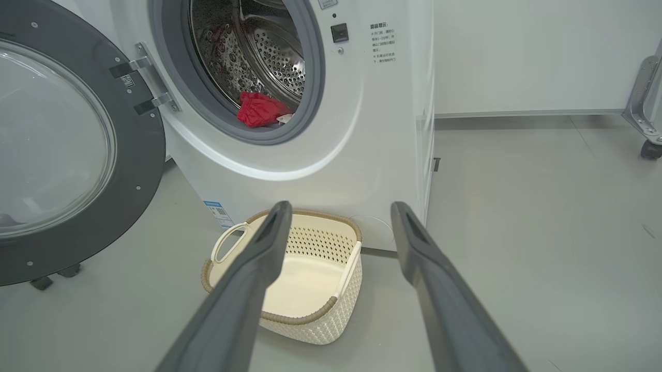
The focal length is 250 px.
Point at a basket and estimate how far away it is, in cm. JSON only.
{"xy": [320, 331], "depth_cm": 40.4}
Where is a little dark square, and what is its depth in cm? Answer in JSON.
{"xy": [339, 31], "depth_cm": 32.5}
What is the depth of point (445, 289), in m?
0.071
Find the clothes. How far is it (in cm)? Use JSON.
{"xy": [258, 109], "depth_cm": 52.1}
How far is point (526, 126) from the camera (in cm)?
86.9
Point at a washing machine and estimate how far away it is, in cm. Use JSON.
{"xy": [362, 134], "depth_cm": 38.9}
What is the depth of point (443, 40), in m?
0.753
